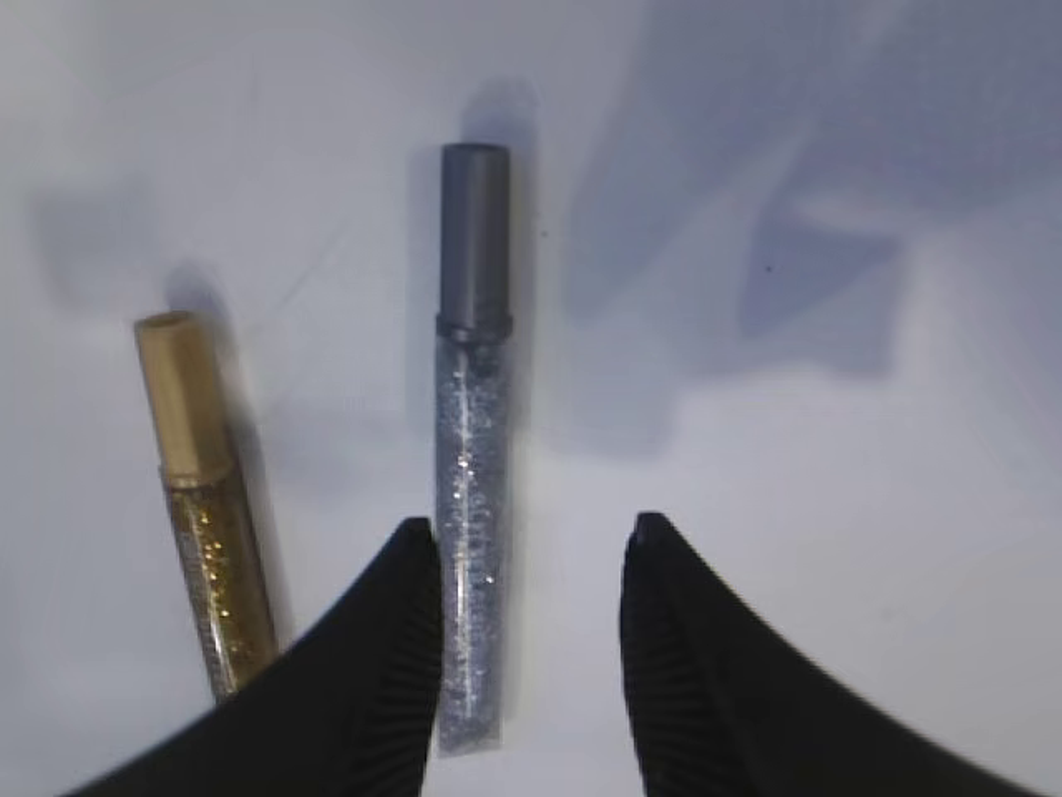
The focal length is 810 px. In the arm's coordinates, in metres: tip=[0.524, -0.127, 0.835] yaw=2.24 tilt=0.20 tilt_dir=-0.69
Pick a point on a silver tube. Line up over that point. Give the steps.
Silver tube: pixel (468, 482)
Spot straight below the gripper: (565, 402)
Gap right in the picture ≈ -0.018 m
Gap up in the picture ≈ -0.014 m
Picture right, in the arm's axes = (cos(yaw), sin(yaw)) = (cos(2.24), sin(2.24)) = (-0.620, 0.784)
Picture up, in the arm's axes = (-sin(yaw), cos(yaw)) = (-0.784, -0.620)
Move = gap right × picture right + gap up × picture up = -0.018 × (-0.620, 0.784) + (-0.014) × (-0.784, -0.620) = (0.022, -0.005) m
Goal = tip + move = (0.524, -0.127) + (0.022, -0.005) = (0.546, -0.132) m
Distance to move = √(0.022² + (-0.005)²) = 0.023 m
Already lined up (within 0.02 m)? 0.023 ≥ 0.02, so no
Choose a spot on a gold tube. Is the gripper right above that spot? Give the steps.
Gold tube: pixel (204, 517)
Spot straight below the gripper: (565, 402)
Gap right in the picture ≈ -0.070 m
Gap up in the picture ≈ -0.025 m
Picture right, in the arm's axes = (cos(yaw), sin(yaw)) = (cos(2.24), sin(2.24)) = (-0.620, 0.784)
Picture up, in the arm's axes = (-sin(yaw), cos(yaw)) = (-0.784, -0.620)
Move = gap right × picture right + gap up × picture up = -0.070 × (-0.620, 0.784) + (-0.025) × (-0.784, -0.620) = (0.063, -0.039) m
Goal = tip + move = (0.524, -0.127) + (0.063, -0.039) = (0.587, -0.166) m
Distance to move = √(0.063² + (-0.039)²) = 0.074 m
Lined up (within 0.02 m)? 0.074 ≥ 0.02, so no
